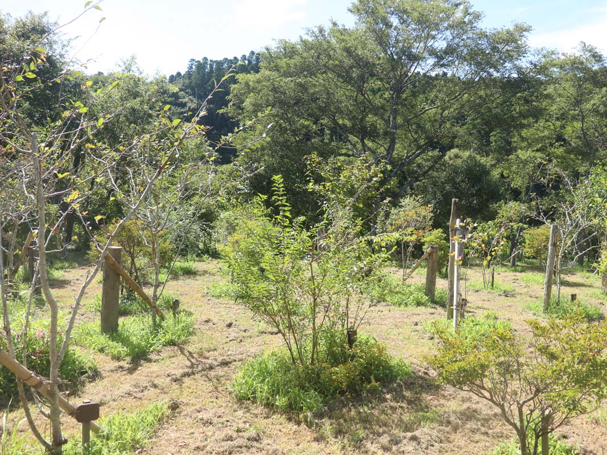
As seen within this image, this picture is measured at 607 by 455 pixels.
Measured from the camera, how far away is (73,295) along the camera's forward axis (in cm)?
925

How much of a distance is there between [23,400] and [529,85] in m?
21.8

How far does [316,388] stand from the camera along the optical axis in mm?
4784

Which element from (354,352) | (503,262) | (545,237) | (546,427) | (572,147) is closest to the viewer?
(546,427)

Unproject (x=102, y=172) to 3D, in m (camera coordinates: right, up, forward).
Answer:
(-1.35, 0.37, 3.00)

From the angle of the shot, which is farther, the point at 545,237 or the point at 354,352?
the point at 545,237

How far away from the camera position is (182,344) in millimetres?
6372

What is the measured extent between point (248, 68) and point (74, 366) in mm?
36099

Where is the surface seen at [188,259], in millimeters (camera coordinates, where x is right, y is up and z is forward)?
(-3777, -1033, 14615)

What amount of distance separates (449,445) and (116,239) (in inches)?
283

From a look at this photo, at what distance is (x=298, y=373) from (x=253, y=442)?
42.9 inches

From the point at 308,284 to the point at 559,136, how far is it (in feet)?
76.7

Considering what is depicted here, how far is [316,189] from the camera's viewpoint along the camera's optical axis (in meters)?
8.03

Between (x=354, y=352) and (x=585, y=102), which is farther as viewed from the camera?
(x=585, y=102)

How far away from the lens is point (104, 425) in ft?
12.4

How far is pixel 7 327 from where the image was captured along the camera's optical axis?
3248mm

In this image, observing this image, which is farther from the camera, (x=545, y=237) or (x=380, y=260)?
(x=545, y=237)

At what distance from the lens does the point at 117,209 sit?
1966 centimetres

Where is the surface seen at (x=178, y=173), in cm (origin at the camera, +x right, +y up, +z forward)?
(-324, 140, 1164)

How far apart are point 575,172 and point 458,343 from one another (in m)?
23.3

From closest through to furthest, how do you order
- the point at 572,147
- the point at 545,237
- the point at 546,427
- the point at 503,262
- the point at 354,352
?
the point at 546,427 → the point at 354,352 → the point at 545,237 → the point at 503,262 → the point at 572,147

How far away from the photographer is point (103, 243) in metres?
9.03

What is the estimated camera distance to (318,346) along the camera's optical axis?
5.26 meters
